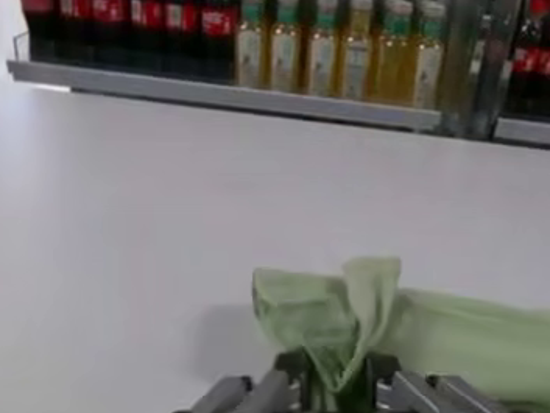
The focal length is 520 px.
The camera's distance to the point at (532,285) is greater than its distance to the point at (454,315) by 51 mm.
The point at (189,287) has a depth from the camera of 286 mm.
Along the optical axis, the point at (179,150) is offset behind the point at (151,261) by 173 mm.
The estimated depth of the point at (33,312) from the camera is 256 mm.
